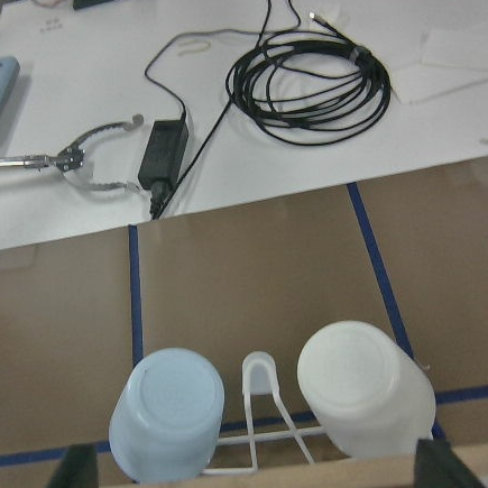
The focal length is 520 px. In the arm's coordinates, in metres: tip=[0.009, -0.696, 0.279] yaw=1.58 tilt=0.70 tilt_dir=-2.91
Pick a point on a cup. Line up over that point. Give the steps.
Cup: at (373, 401)
Where the gripper would land: below the picture
Offset right in the picture ≈ 0.058 m
Offset up in the picture ≈ 0.066 m
Picture right, in the arm's axes = (cos(yaw), sin(yaw)) = (cos(1.58), sin(1.58)) = (-0.009, 1.000)
Picture up, in the arm's axes = (-sin(yaw), cos(yaw)) = (-1.000, -0.009)
Move = offset right × picture right + offset up × picture up = 0.058 × (-0.009, 1.000) + 0.066 × (-1.000, -0.009) = (-0.067, 0.057) m
Target = tip + move = (0.009, -0.696) + (-0.067, 0.057) = (-0.058, -0.639) m
Distance to move = √((-0.067)² + 0.057²) = 0.088 m
Lined up before moving (within 0.02 m)? 0.088 ≥ 0.02, so no
